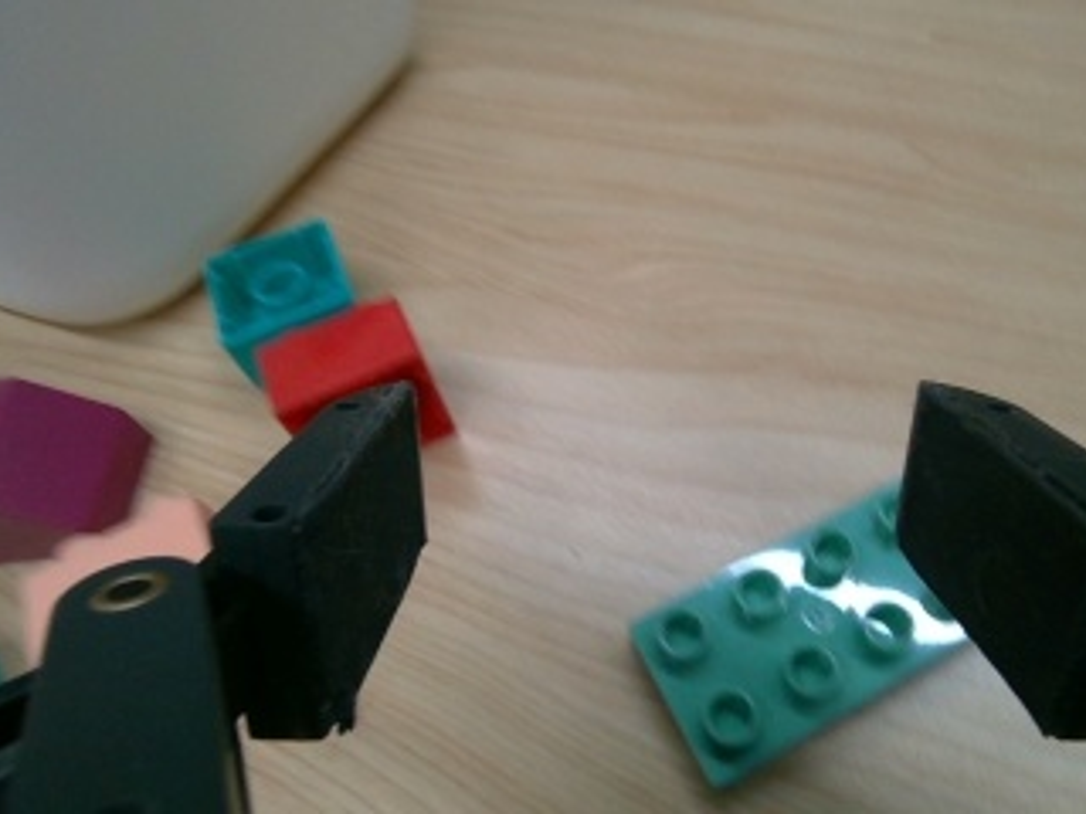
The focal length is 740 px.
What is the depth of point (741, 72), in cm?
24.8
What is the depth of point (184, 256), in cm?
19.6
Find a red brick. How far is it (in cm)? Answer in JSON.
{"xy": [347, 364], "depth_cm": 15.0}
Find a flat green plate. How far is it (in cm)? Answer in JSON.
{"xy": [802, 625], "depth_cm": 13.2}
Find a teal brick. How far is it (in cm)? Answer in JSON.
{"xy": [276, 286], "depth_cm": 18.4}
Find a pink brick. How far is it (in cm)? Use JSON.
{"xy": [161, 534], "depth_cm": 12.7}
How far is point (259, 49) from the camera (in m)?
0.194
